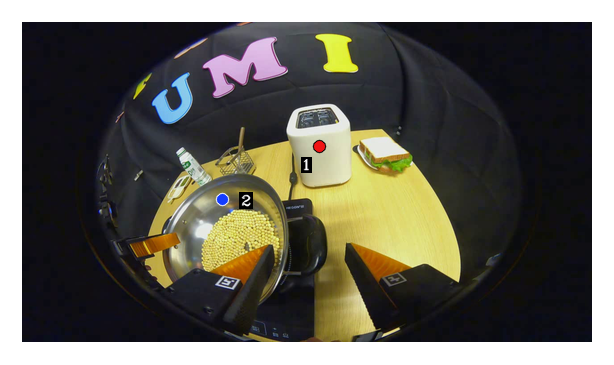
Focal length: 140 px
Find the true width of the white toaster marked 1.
Around 11.4 centimeters
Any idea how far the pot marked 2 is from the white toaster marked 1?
Around 23.1 centimeters
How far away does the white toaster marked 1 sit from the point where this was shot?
Around 25.0 centimeters
